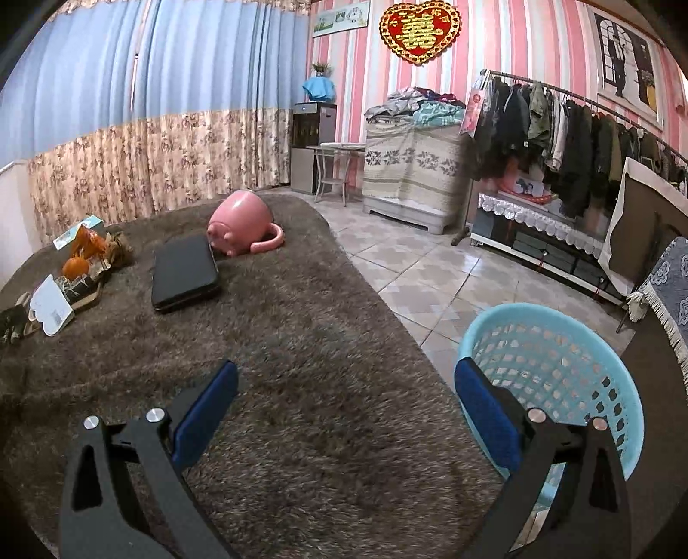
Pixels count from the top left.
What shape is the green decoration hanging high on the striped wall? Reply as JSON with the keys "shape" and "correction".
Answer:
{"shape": "heart", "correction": "The decoration is red and gold, not green."}
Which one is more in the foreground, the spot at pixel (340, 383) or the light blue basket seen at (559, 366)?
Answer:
the spot at pixel (340, 383)
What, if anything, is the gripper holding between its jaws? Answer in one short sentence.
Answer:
The gripper is not holding anything.
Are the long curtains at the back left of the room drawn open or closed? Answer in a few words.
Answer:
Drawn closed.
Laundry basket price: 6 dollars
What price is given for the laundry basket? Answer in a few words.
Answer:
6 dollars.
